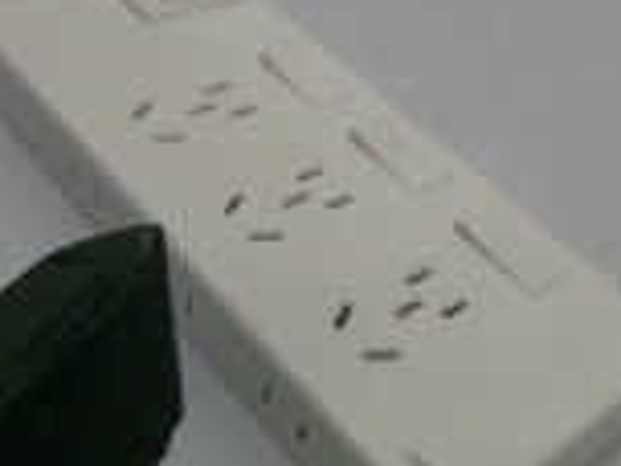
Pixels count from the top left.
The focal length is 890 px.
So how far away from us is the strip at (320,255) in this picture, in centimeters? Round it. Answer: Approx. 22 cm
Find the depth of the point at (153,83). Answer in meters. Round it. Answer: Approx. 0.26 m
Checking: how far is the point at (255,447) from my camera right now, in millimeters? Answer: Approx. 209 mm
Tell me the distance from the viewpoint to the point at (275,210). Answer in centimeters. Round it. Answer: Approx. 23 cm
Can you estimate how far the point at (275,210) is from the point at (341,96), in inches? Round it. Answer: Approx. 2 in
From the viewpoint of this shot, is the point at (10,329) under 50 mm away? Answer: Nope
